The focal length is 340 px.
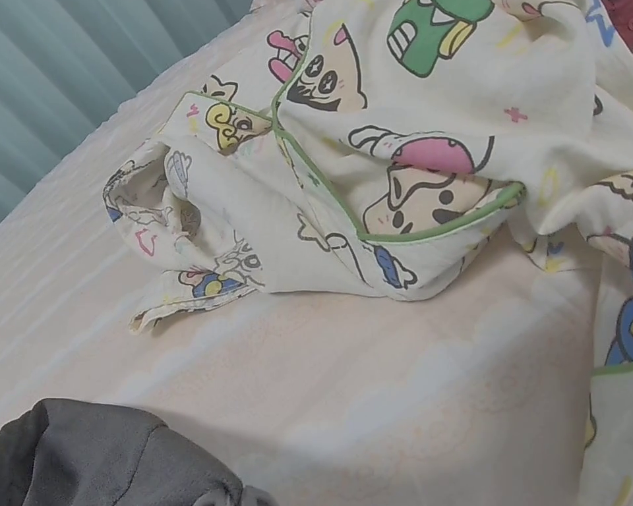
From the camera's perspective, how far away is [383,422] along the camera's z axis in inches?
4.54

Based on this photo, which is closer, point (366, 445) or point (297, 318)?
point (366, 445)

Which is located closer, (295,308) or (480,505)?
(480,505)

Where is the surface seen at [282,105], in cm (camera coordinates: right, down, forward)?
(-1.3, -6.9, 15.8)

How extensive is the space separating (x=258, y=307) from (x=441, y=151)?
4.29 inches

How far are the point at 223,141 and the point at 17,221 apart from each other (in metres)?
0.819

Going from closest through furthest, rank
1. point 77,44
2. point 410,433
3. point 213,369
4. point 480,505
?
point 480,505, point 410,433, point 213,369, point 77,44

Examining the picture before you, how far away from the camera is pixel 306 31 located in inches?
7.90

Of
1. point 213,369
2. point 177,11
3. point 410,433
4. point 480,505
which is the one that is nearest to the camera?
point 480,505

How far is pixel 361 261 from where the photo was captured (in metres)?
0.141

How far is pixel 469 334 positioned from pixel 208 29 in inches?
54.04

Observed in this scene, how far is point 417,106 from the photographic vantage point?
0.417 feet

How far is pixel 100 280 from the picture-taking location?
0.256 m

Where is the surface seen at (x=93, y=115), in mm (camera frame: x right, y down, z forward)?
(-779, -545, 1060)

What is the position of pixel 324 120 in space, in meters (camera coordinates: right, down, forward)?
(0.005, -0.054, 0.142)

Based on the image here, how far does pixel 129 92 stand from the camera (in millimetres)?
1091

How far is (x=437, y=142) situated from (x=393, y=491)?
0.377 feet

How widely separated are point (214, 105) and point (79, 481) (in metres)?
0.222

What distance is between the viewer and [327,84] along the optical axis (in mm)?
152

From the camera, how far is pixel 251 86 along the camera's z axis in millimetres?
197

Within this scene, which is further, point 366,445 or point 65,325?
point 65,325

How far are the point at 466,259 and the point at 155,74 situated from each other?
1332 millimetres

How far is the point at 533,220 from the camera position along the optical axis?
0.110 meters
